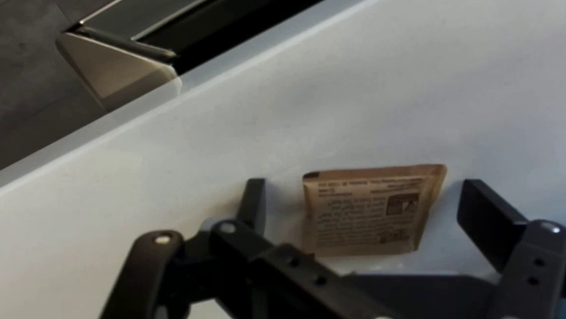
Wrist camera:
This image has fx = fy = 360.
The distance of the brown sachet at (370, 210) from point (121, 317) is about 10.3 centimeters.
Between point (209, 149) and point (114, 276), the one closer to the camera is point (209, 149).
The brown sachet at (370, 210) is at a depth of 15.2 centimeters.
